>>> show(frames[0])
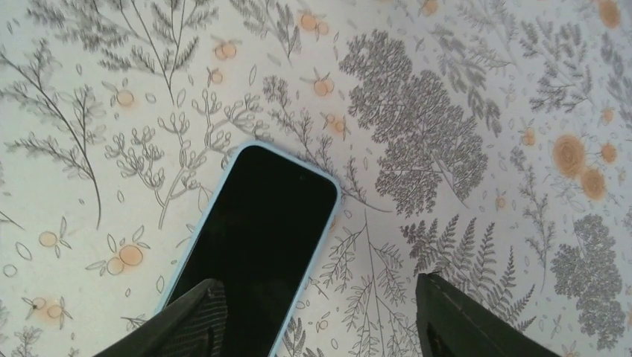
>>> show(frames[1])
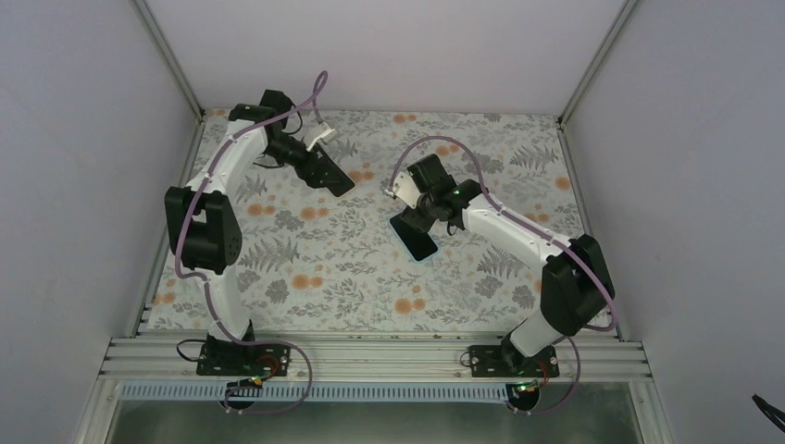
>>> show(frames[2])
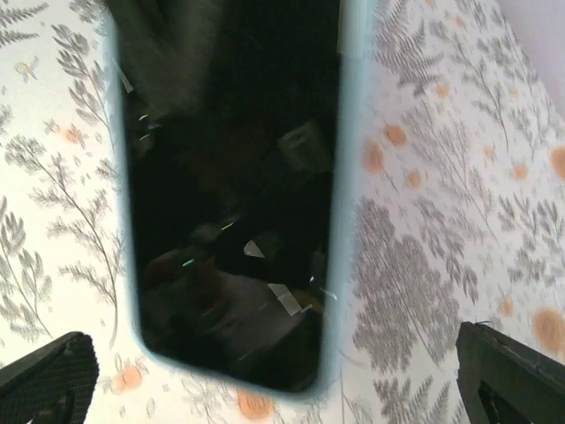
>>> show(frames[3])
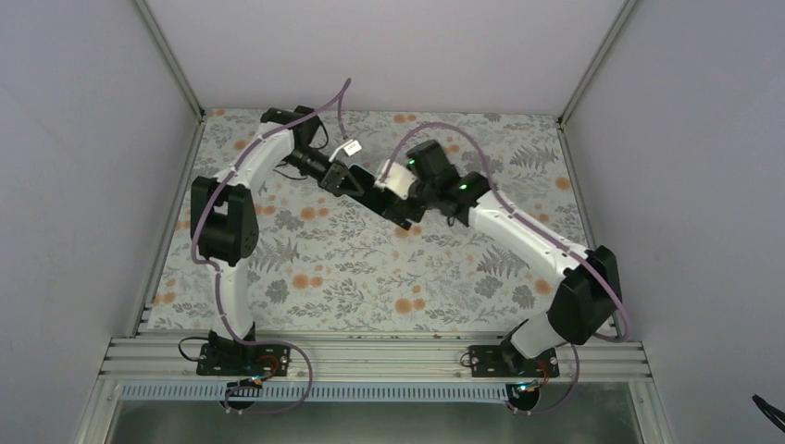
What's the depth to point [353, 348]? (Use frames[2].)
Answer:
299 mm
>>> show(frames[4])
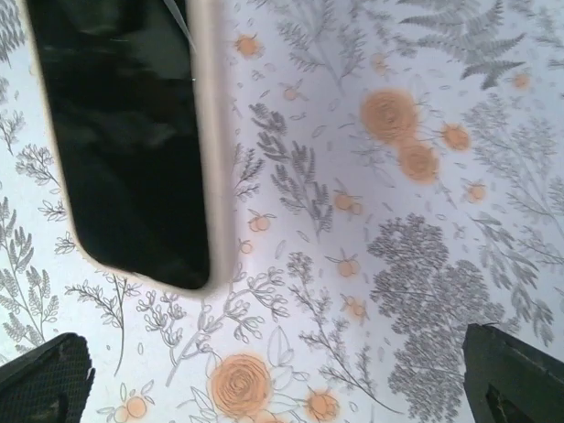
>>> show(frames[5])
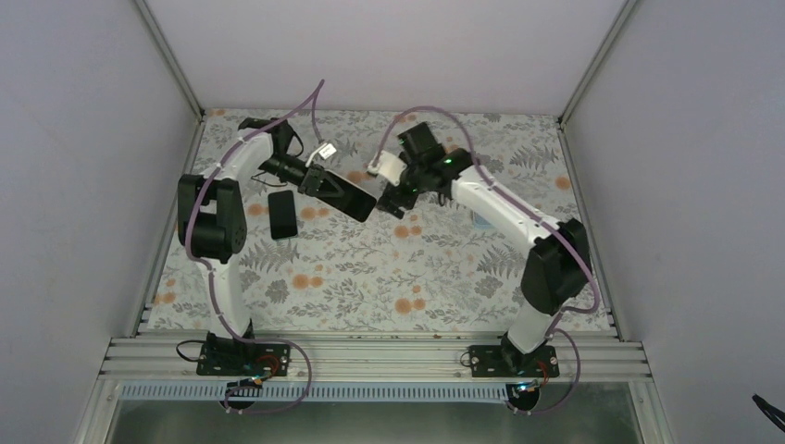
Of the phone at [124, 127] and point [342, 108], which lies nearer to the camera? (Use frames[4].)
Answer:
the phone at [124, 127]
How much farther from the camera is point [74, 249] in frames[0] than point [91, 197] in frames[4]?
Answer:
47 mm
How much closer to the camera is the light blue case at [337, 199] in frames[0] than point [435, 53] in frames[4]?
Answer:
104 mm
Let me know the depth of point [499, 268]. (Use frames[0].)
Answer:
269 mm
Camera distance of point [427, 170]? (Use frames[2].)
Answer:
360 mm
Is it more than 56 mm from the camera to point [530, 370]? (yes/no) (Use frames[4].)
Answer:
yes
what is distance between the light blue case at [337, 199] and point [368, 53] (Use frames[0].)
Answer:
113 mm
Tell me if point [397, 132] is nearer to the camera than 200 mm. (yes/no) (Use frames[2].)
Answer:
no
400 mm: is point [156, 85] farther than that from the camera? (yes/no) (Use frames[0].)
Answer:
no
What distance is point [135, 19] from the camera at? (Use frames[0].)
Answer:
192 mm
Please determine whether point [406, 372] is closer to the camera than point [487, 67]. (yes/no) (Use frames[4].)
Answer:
yes
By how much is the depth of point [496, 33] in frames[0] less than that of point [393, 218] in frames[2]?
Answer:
60 mm
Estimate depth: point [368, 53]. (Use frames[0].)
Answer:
238 mm
